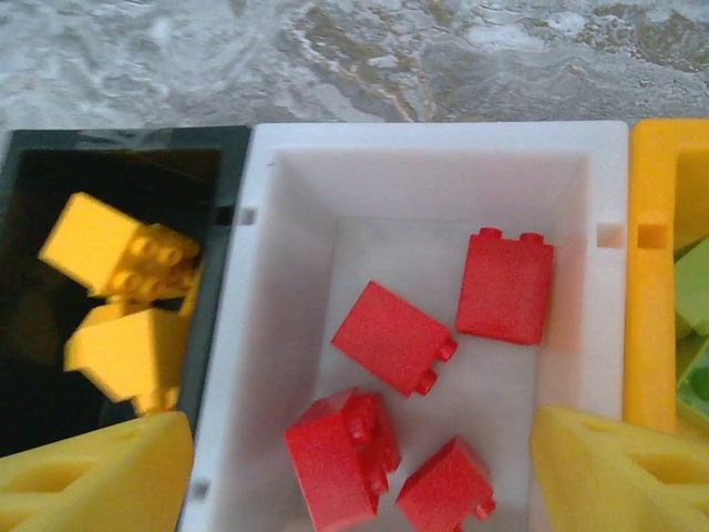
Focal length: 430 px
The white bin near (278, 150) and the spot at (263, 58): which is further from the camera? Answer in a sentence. That would be the spot at (263, 58).
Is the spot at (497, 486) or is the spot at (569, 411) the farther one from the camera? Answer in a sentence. The spot at (497, 486) sits farther back.
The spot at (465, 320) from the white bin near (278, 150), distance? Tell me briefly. roughly 9 cm
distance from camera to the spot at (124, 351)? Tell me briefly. Somewhere near 15 cm.
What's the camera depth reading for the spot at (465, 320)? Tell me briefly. Close to 17 cm.
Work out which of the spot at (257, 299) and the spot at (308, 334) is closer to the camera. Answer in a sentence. The spot at (257, 299) is nearer the lens.
